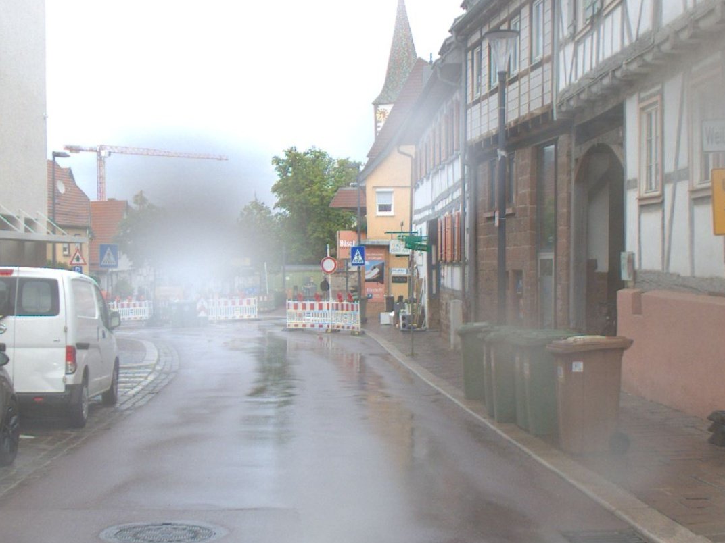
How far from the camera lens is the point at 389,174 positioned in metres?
51.4

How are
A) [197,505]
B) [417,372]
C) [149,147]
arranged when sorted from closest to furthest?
1. [197,505]
2. [417,372]
3. [149,147]

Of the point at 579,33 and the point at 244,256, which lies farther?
the point at 244,256

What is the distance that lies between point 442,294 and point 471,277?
6.12 metres

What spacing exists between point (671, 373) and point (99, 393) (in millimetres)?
7477

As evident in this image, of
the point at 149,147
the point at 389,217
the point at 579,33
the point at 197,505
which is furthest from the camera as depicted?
the point at 389,217

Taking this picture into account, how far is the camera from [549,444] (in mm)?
11312

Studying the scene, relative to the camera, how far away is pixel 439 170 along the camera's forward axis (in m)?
33.6

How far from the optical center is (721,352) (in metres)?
12.5

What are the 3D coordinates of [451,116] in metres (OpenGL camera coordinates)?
(2.41, 4.02, -29.91)

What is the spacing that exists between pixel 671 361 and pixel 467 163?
13.3 m

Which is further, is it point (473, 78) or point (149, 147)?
point (149, 147)

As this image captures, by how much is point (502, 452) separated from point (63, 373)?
515 centimetres

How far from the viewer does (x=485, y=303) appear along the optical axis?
2642cm

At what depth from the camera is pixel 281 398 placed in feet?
128

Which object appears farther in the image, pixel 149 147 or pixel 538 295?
pixel 149 147

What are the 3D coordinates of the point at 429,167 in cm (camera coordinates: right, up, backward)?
(225, 334, -3681)

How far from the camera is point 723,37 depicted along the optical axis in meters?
12.6

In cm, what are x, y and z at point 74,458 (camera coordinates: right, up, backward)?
(-283, -175, -1057)

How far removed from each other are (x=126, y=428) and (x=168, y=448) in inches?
83.7

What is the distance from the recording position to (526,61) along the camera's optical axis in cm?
2205

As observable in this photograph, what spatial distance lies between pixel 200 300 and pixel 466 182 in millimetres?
19426

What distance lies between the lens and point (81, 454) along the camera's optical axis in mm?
10708
